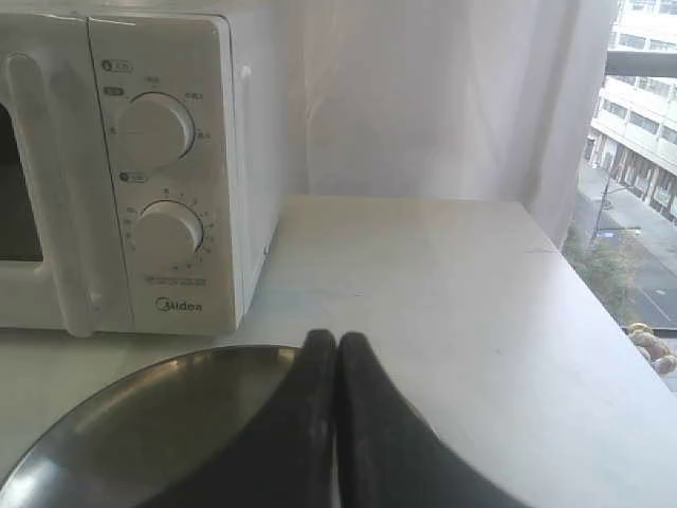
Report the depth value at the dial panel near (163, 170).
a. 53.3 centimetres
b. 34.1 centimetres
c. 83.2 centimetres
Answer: b.
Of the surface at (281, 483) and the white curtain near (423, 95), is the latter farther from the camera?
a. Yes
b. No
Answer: a.
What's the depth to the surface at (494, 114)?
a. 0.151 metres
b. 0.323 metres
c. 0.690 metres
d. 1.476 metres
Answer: c.
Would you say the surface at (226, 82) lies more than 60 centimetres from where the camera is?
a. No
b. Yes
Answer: a.
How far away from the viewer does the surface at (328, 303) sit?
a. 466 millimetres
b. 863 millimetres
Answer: a.
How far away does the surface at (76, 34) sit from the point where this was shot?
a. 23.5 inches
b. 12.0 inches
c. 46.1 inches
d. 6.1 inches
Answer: b.
